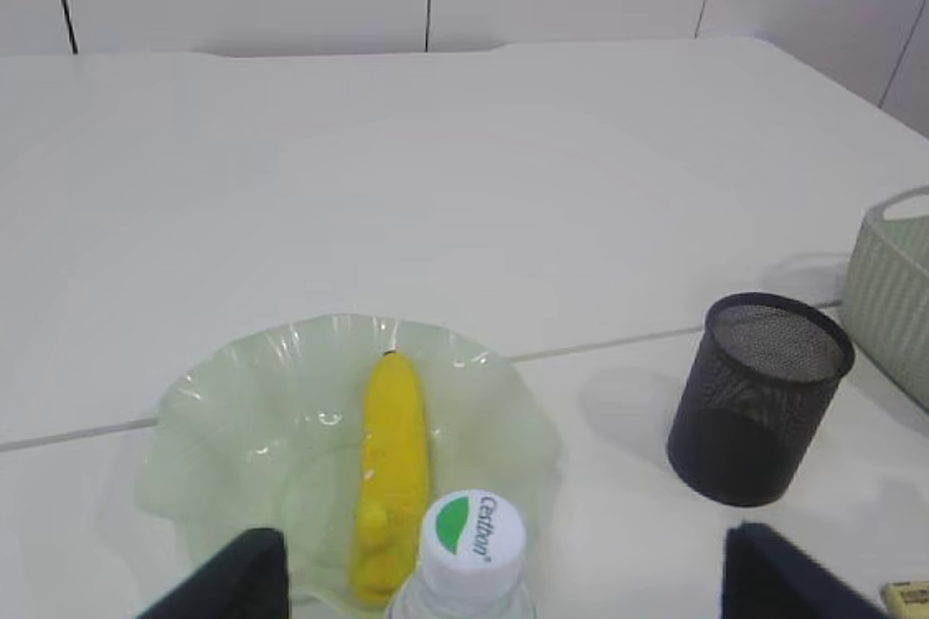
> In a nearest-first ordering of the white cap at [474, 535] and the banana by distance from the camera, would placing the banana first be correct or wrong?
wrong
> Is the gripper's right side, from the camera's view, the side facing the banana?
no
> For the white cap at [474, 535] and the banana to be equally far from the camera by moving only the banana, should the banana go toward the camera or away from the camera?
toward the camera
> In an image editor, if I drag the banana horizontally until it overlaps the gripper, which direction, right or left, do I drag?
right
